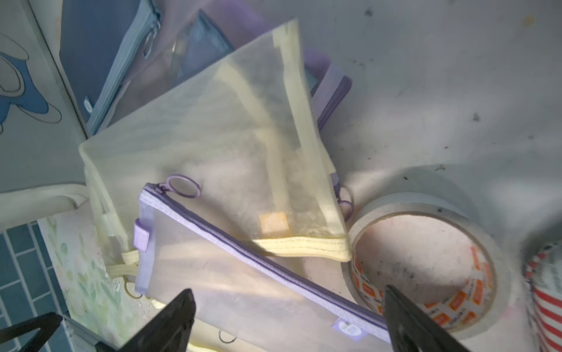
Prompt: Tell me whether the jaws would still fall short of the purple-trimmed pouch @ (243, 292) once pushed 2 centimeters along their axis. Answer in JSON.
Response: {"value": true}

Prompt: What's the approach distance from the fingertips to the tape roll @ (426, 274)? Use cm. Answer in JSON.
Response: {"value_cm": 4.0}

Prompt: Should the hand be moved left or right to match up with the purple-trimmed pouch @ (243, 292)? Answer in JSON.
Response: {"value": "left"}

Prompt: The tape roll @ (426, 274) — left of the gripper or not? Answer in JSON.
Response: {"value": false}

